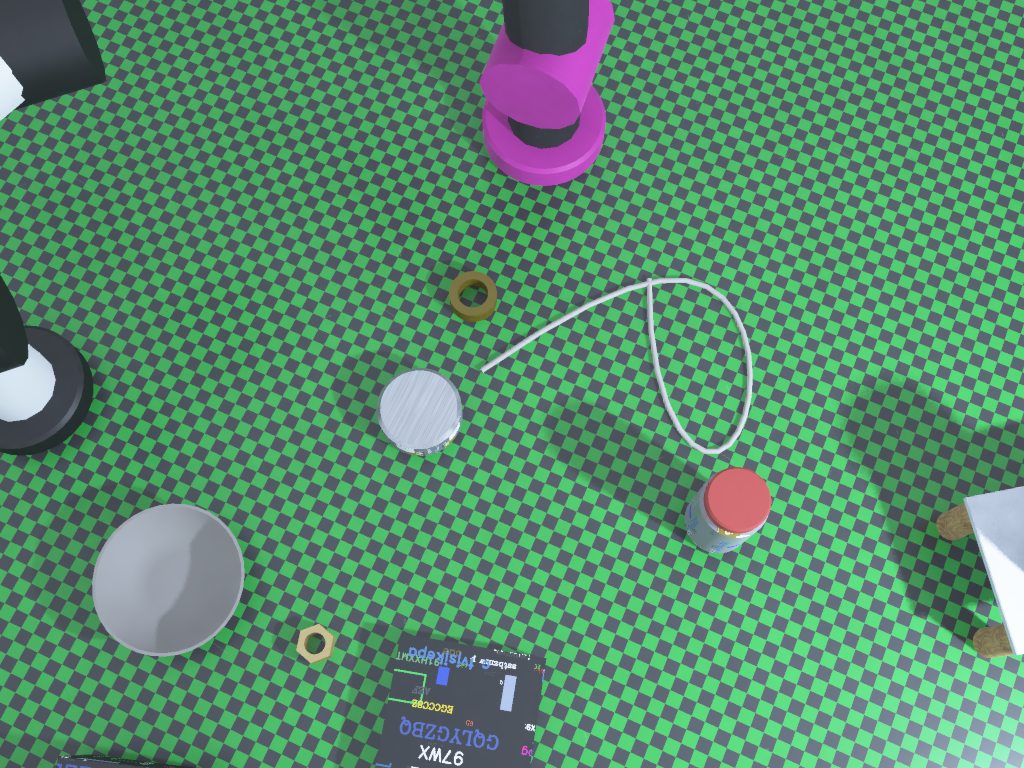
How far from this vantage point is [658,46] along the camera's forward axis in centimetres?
126.6

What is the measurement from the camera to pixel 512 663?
1.033m

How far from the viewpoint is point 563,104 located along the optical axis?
1.058 meters

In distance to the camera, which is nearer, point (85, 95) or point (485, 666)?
point (485, 666)

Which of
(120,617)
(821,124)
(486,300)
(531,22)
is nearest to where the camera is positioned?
(531,22)

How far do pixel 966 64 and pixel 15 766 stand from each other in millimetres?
1242

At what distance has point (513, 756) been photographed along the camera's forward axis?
1008mm

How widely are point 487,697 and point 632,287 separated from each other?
446mm

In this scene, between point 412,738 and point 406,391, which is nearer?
point 412,738

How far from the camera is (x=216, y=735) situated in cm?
103.8

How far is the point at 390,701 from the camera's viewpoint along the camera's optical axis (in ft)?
3.355

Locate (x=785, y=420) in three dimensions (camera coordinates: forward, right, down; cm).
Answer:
(113.2, 28.1, 3.8)

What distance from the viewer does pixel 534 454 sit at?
1121 mm

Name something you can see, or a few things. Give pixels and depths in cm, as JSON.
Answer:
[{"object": "can", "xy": [419, 411], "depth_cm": 109.8}]

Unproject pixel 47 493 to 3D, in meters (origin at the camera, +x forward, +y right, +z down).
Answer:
(1.108, -0.467, 0.110)

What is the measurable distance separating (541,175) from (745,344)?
0.282 metres

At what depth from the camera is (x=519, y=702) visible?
1.022 meters

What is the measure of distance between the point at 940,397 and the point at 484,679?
54.9cm
